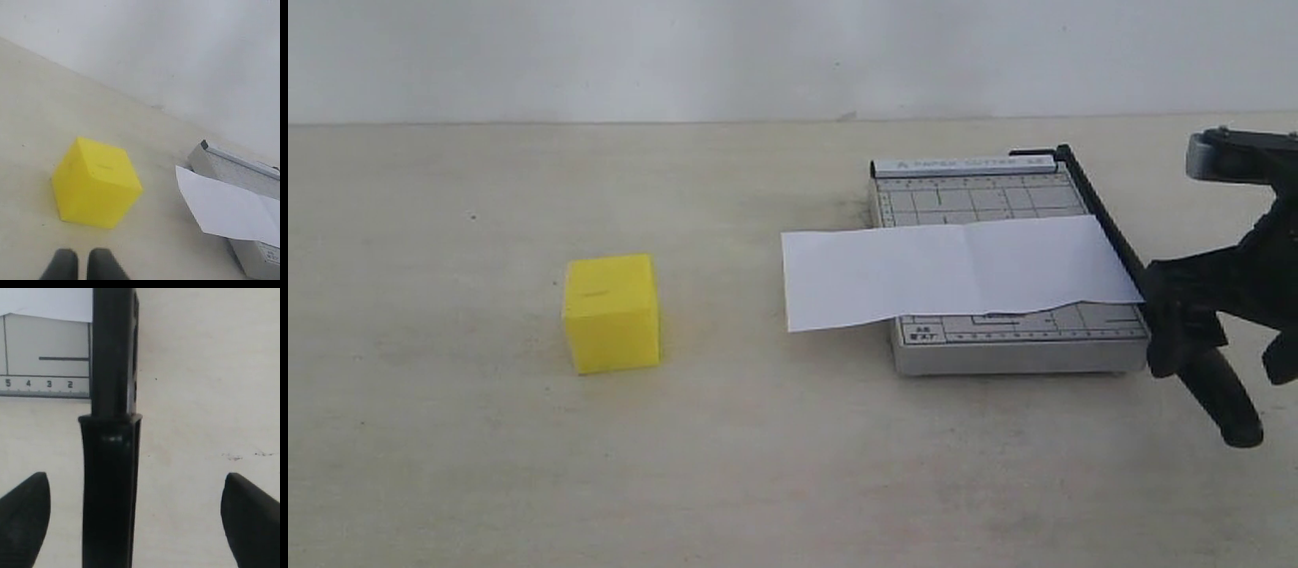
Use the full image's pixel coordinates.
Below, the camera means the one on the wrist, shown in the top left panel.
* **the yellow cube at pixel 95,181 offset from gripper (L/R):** right by 1.4 centimeters
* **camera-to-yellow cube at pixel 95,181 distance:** 36.3 centimeters
